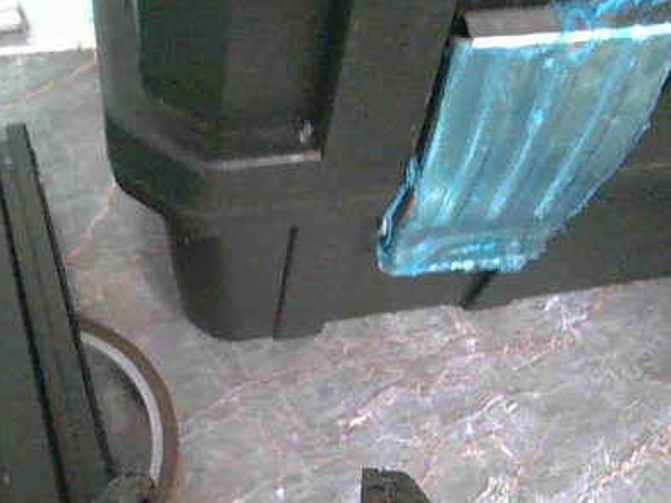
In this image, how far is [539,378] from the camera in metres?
0.242

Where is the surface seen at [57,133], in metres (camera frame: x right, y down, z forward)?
(-0.118, -0.050, 0.278)

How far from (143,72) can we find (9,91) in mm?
187

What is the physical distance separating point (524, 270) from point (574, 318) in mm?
51

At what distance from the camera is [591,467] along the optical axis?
0.739ft

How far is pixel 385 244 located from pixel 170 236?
6.5 cm

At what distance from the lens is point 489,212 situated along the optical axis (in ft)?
0.511

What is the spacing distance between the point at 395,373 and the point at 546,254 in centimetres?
6.4

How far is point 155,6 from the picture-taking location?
0.122 metres

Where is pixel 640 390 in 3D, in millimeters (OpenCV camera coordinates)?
(108, 50, 244)

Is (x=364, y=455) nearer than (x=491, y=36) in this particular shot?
No

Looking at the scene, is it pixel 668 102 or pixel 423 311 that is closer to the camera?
pixel 668 102

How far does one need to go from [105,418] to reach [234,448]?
0.043 m

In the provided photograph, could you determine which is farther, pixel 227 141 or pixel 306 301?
pixel 306 301

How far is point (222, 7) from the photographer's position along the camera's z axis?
11.3 cm

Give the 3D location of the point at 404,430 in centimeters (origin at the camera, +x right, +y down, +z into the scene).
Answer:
(2.3, 6.0, 22.5)

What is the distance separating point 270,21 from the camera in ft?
0.380

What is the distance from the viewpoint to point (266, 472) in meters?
0.211

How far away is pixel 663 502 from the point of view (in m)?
0.221

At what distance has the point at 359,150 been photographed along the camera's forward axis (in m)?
0.133

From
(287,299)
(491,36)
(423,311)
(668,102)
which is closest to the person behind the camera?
(491,36)

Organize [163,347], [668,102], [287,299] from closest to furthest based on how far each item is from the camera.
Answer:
[668,102] → [287,299] → [163,347]
